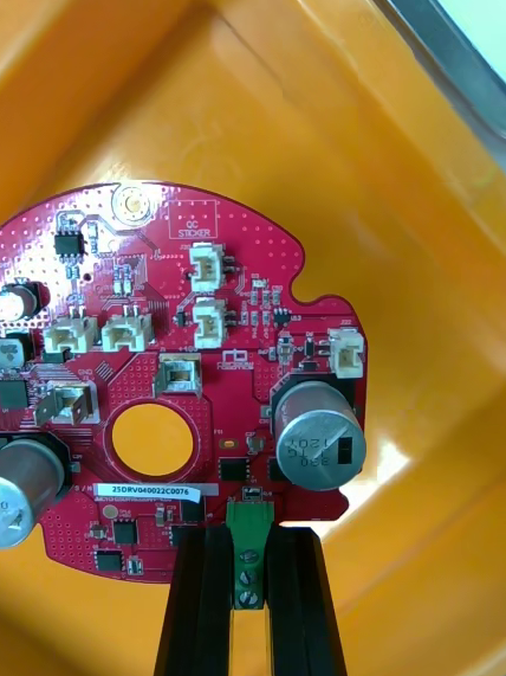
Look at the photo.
- Is the point at (32, 258) or the point at (381, 251) the nearer one?
- The point at (32, 258), I think.
- How far away does the point at (254, 262) sit from the point where this was shot?
- I'd say 9.3 centimeters.
- How far is the point at (272, 44) from me, looking through this camera?
- The point at (272, 44) sits about 17.1 centimeters away.
- What depth would a depth sensor at the camera report for the point at (477, 538)?
- About 23.8 centimeters from the camera.
